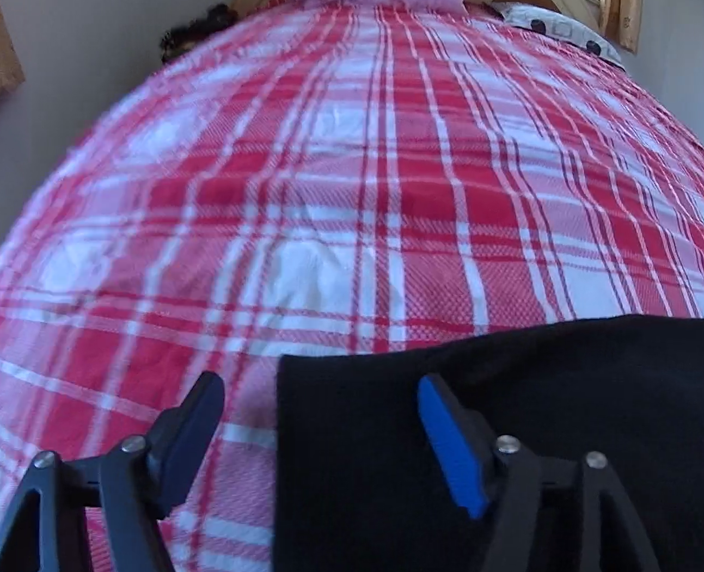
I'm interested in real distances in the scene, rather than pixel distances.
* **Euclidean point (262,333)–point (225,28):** 145 centimeters
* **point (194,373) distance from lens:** 13 centimeters
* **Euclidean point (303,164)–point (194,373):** 15 centimeters
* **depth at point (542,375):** 12 centimeters
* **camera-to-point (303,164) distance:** 21 centimeters
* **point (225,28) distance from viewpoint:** 99 centimeters
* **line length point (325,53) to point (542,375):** 48 centimeters
